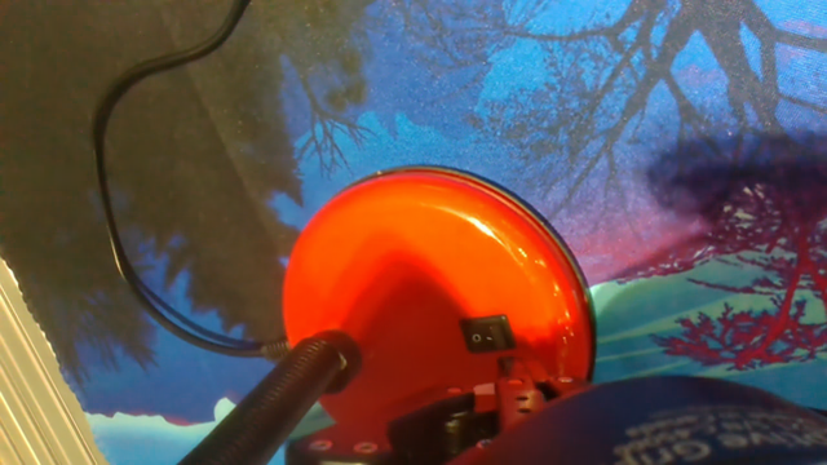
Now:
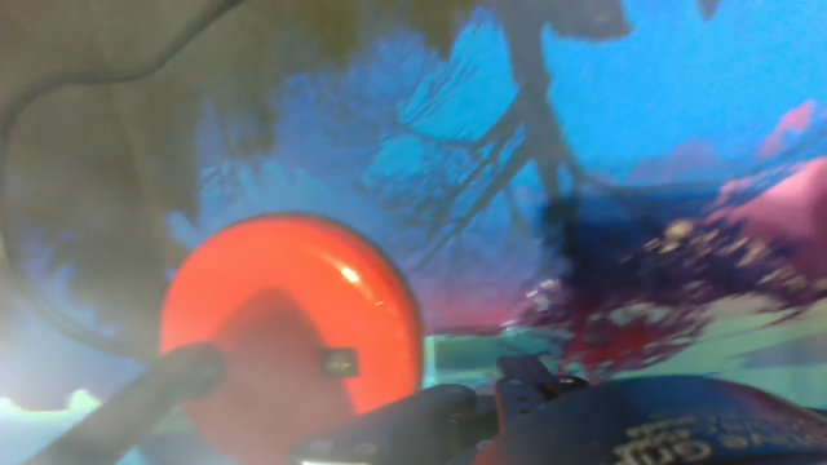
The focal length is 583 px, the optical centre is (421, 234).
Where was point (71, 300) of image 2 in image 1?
[195, 306]
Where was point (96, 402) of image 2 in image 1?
[235, 404]
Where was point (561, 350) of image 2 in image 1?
[780, 277]
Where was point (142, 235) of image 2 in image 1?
[249, 226]
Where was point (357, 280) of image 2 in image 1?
[492, 234]
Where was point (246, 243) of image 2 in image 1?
[355, 211]
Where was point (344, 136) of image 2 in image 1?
[444, 61]
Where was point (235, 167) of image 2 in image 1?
[329, 128]
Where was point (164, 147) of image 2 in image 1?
[251, 124]
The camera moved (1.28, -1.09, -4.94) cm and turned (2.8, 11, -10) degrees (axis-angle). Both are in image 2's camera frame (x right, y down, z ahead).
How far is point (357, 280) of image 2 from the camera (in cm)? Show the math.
Same point in image 1: (492, 234)
Lens distortion: small
Without the rotation = (492, 234) rotated by (-2.8, -11, 10) degrees = (377, 265)
Shift in x = 377 − 357 = 20 px
Pixels from centre = 377 − 421 = -44 px
Depth = (focal length × move right − pixels from centre × move ahead) ÷ shift = (583 × 1.28 − (-44) × (-4.94)) ÷ 20 = (746.24 − 217.36) ÷ 20 = 528.88 ÷ 20 = 26.4 cm
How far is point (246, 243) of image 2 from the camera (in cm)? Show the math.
Same point in image 1: (355, 211)
Lens distortion: small
Without the rotation = (355, 211) rotated by (-2.8, -11, 10) degrees = (241, 218)
Shift in y = 218 − 243 = -25 px
Pixels from centre = 218 − 234 = -16 px
Depth = (focal length × move down − pixels from centre × move ahead) ÷ shift = (583 × (-1.09) − (-16) × (-4.94)) ÷ (-25) = (-635.47 − 79.04) ÷ (-25) = -714.51 ÷ (-25) = 28.6 cm
